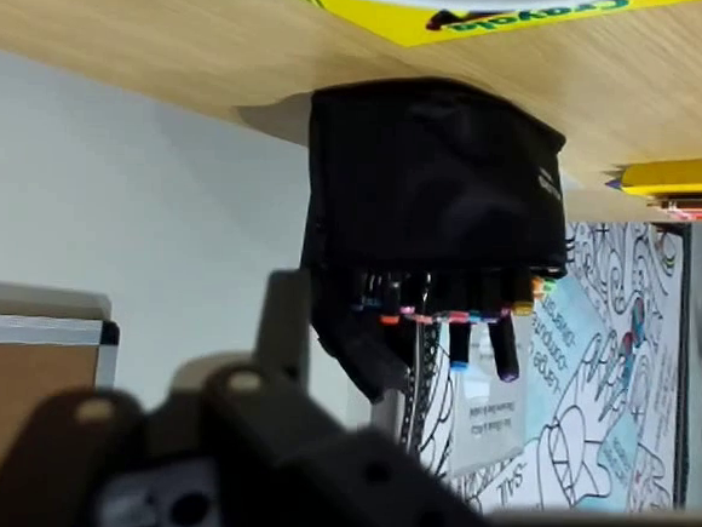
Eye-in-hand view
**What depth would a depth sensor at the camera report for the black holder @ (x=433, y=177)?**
~565 mm

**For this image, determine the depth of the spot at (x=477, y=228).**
~565 mm

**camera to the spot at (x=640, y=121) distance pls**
~622 mm

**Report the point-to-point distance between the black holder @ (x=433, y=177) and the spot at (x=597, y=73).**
~118 mm

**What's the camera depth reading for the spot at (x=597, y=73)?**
~518 mm

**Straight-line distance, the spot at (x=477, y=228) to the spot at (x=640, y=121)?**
~157 mm

